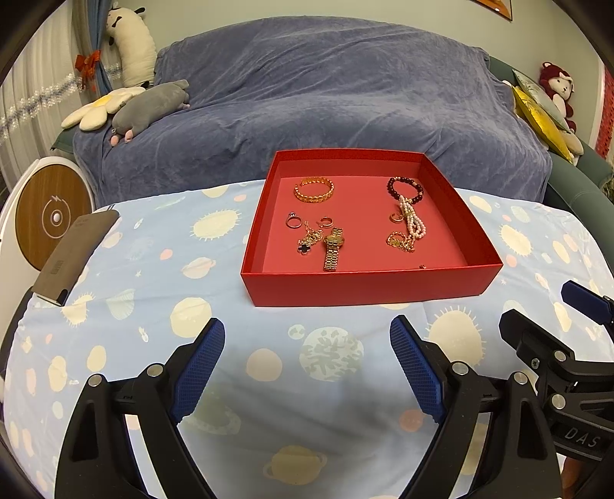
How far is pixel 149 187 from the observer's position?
0.762 meters

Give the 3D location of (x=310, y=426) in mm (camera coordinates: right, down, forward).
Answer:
(2, 122, 142)

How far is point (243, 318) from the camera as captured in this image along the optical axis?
20.6cm

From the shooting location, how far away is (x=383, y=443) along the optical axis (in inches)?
5.04

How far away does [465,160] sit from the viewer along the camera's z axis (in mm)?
670

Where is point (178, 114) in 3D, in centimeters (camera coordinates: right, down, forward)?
(-58.1, -63.9, 80.4)

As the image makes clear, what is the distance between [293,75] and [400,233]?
3.240ft

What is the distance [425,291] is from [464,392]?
151 millimetres

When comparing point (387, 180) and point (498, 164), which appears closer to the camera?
point (387, 180)

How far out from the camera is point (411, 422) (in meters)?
0.137

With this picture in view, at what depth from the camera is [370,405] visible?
15.1 centimetres

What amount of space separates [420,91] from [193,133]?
1001 millimetres

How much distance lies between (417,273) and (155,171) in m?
0.930

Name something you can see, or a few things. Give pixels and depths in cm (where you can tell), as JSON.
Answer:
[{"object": "shallow red box", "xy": [368, 286], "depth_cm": 18.7}, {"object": "gold cuff bracelet", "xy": [314, 188]}, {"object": "planet-print tablecloth", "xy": [217, 246], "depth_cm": 26.9}, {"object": "brown notebook", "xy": [75, 257]}, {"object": "clover pendant", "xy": [306, 246], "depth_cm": 26.2}, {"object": "gold watch", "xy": [333, 248], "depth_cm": 25.3}]

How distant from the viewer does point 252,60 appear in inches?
33.04

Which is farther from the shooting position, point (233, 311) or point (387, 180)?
point (387, 180)

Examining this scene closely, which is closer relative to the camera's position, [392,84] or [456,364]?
[456,364]

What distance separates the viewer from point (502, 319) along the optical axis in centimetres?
9.4
